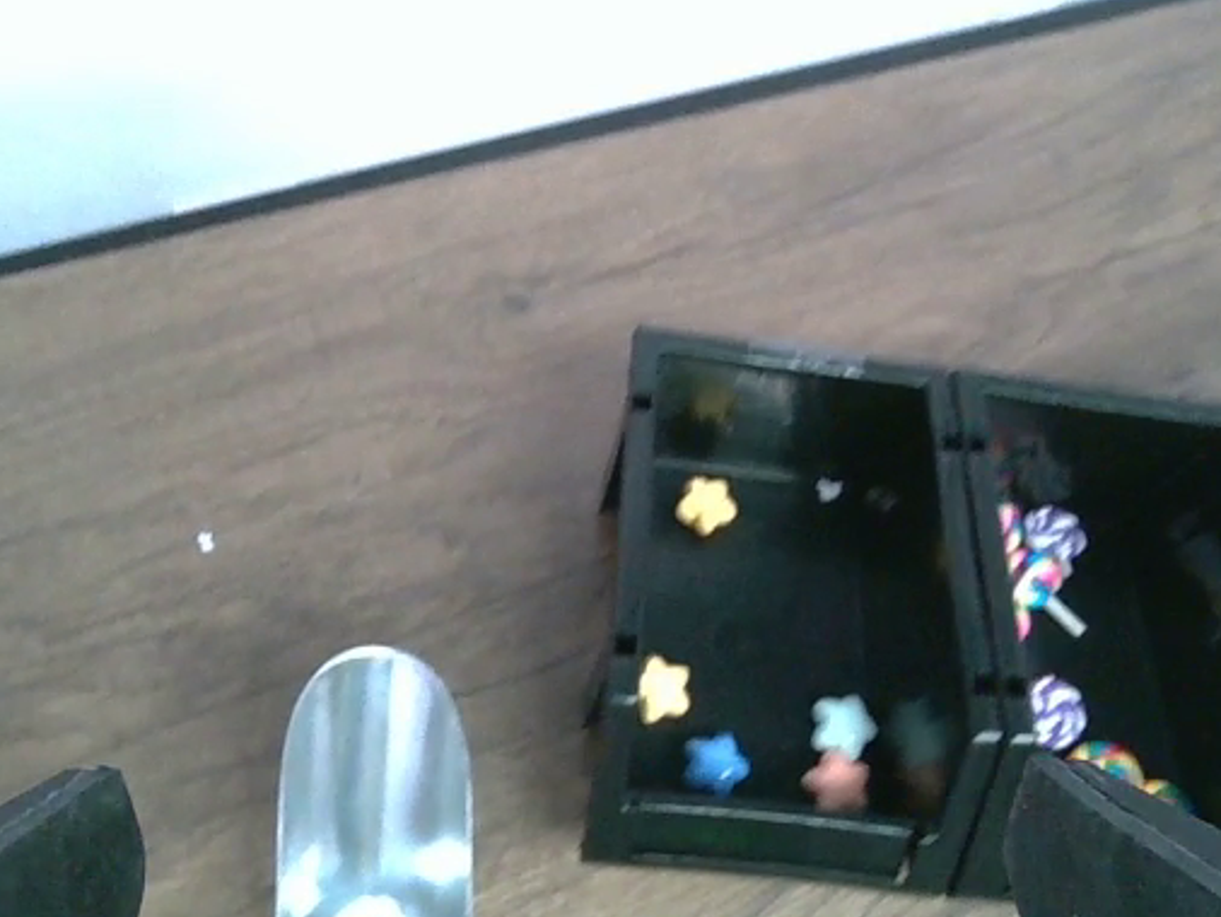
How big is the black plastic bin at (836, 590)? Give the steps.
Real size ≈ 18.0 cm
Edges: (779, 871), (828, 355)
Size in pixels = √((828 − 779)² + (871 − 355)²) = 518 px
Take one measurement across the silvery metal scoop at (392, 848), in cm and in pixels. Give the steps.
Real size ≈ 5.8 cm
Edges: (278, 848), (471, 848)
Size in pixels = 471 − 278 = 193 px
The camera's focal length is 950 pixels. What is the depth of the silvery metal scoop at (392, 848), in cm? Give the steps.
Distance = focal length × real size / size in pixels = 950 × 5.8 / 193 = 28.5 cm
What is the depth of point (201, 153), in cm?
45.1
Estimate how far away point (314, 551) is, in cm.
37.8
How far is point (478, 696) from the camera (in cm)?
35.6
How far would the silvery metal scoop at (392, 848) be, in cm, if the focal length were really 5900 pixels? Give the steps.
Distance = focal length × real size / size in pixels = 5900 × 5.8 / 193 = 177.3 cm
